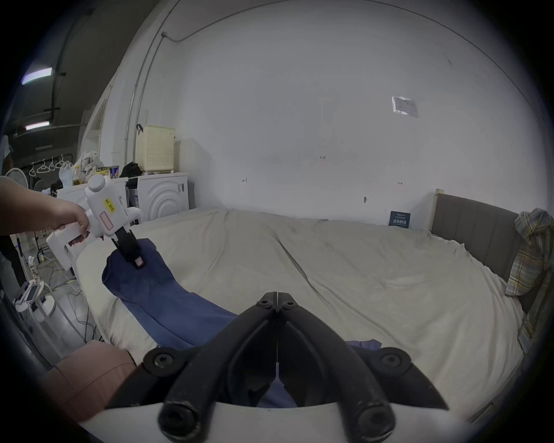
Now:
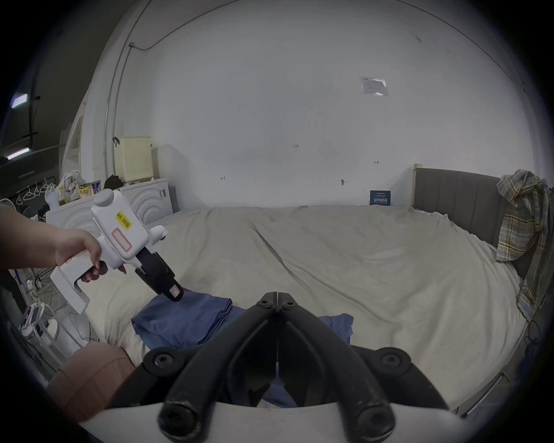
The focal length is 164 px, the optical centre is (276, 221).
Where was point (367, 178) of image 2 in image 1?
[389, 199]
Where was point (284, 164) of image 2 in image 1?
[308, 174]
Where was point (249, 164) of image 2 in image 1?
[273, 170]
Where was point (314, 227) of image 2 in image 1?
[337, 244]
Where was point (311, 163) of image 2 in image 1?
[336, 177]
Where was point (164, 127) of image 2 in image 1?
[189, 121]
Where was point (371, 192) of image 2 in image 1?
[392, 213]
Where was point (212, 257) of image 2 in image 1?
[232, 264]
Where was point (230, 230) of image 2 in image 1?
[251, 236]
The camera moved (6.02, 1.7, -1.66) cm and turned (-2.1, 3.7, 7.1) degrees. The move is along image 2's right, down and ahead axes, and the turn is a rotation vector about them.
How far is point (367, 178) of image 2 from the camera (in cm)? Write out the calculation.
Same point in image 1: (389, 199)
Lens distortion: too large to triangulate
Estimated depth ~ 108.9 cm
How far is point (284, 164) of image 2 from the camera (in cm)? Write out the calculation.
Same point in image 1: (308, 174)
Lens distortion: small
Without the rotation = (308, 174) rotated by (2.1, -3.7, -7.1) degrees = (291, 165)
Disparity in x = 291 - 284 = 7 px, too small to triangulate
Estimated depth ~ 120.6 cm
